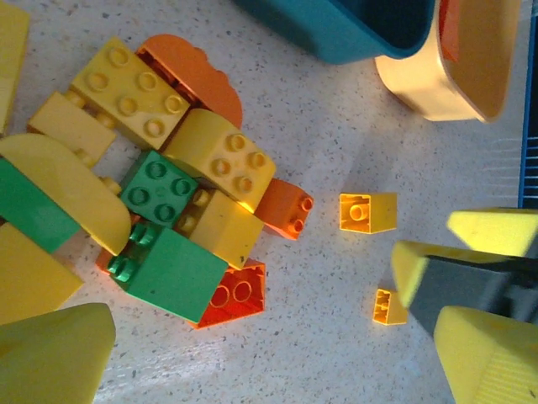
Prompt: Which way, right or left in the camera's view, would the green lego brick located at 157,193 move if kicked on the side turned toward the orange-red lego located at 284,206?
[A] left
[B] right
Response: A

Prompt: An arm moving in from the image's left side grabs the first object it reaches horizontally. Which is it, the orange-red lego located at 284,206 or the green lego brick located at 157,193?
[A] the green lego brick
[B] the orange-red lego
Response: A

